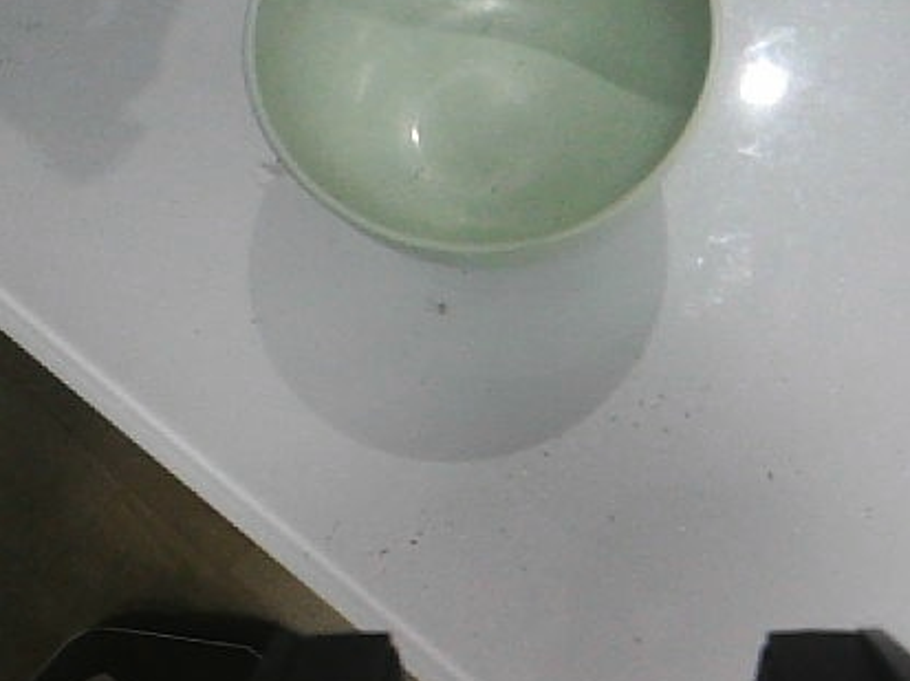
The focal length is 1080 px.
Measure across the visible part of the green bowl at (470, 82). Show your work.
True size ≈ 12.7 cm
Opposite edges: (250, 85), (703, 85)
Size in pixels = 703 − 250 = 453 px
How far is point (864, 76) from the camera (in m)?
0.38
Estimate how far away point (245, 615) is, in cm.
108.5
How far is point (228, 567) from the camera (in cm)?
109.7
